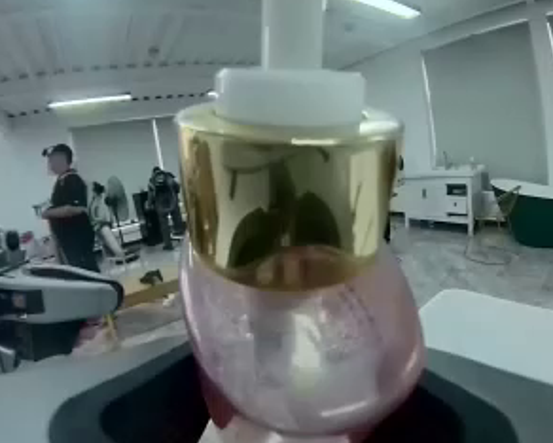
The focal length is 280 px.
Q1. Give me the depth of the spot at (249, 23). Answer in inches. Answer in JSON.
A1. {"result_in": 112.2}

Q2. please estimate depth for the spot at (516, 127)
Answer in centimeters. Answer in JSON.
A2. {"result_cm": 289.1}

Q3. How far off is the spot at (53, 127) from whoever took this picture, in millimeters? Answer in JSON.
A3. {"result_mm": 4274}

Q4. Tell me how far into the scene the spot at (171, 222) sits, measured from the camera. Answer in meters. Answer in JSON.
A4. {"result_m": 4.609}

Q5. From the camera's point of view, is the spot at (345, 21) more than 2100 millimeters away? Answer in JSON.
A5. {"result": true}

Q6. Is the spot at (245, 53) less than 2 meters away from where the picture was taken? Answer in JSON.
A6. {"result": false}

